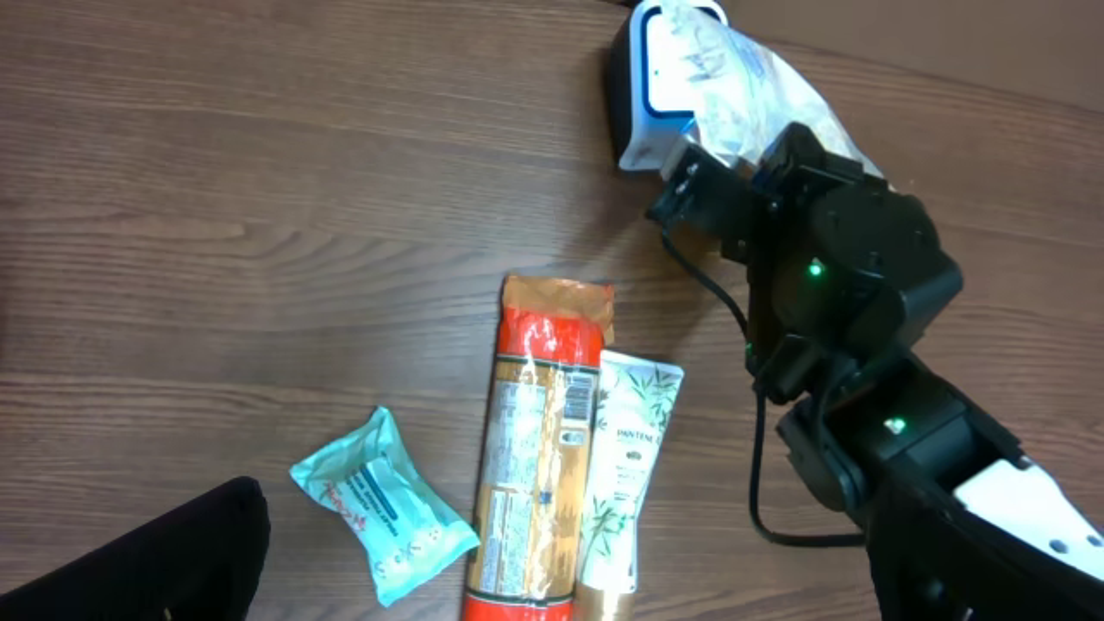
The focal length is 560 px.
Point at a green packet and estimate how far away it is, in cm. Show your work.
Pixel: (357, 476)
Edge pixels: (338, 441), (433, 575)
Apparent size = √((433 - 338)² + (575 - 441)²) = 164 px
True size ≈ 12.3 cm
Depth = focal length · true size / apparent size = 560 · 12.3 / 164 = 42.0 cm
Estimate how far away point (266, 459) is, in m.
0.424
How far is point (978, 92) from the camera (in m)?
0.639
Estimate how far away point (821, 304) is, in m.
0.276
